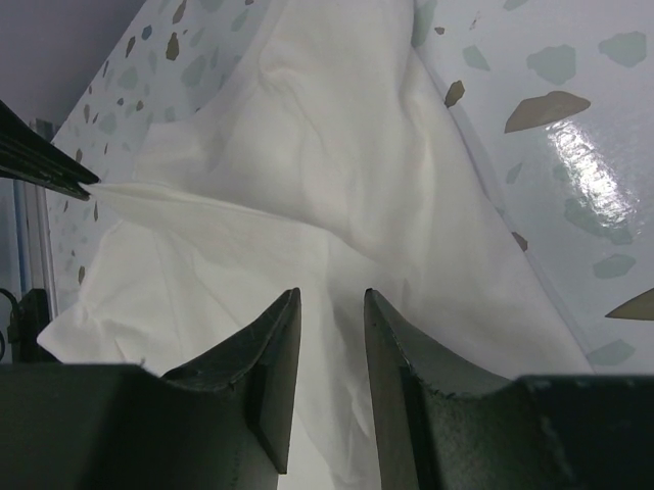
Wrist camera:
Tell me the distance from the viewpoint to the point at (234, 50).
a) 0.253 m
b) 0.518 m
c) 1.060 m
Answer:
a
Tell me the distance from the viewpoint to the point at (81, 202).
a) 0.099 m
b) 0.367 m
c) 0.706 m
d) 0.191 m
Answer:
b
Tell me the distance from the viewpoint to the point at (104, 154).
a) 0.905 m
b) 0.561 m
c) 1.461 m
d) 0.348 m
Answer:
d
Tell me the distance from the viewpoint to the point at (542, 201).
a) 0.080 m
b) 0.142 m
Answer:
b
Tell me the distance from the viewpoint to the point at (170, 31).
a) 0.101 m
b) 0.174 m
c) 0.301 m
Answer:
c
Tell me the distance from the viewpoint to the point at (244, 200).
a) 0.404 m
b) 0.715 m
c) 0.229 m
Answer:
c
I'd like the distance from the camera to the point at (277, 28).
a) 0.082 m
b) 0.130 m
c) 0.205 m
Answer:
c
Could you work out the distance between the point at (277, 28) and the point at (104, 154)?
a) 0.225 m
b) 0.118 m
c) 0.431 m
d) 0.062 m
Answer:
a
